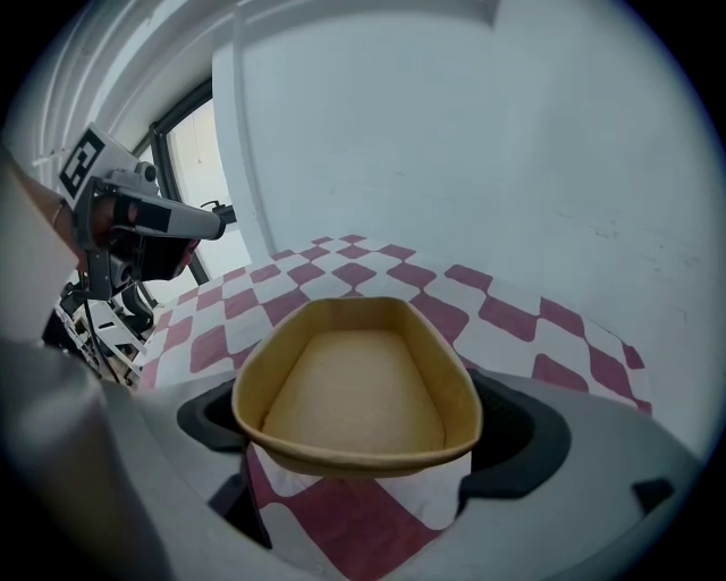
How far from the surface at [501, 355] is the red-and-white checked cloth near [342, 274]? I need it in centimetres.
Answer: 28.7 cm.
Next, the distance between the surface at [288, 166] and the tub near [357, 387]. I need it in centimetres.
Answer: 67.9 cm.
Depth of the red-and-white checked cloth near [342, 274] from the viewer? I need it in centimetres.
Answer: 33.7 cm.
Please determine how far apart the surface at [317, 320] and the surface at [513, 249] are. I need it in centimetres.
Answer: 66.8 cm.
